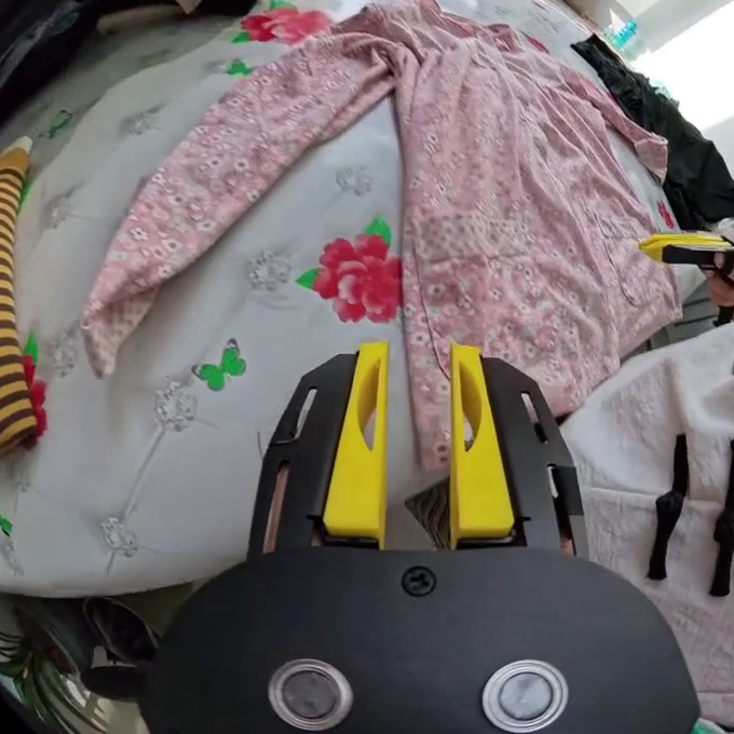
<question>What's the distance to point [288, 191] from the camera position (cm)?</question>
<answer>Close to 22.2 cm.</answer>
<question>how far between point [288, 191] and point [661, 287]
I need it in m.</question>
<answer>Just about 0.556 m.</answer>
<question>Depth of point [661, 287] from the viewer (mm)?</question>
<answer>Somewhere near 328 mm.</answer>
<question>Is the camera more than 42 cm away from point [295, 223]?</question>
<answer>no</answer>
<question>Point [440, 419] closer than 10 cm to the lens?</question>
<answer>no</answer>
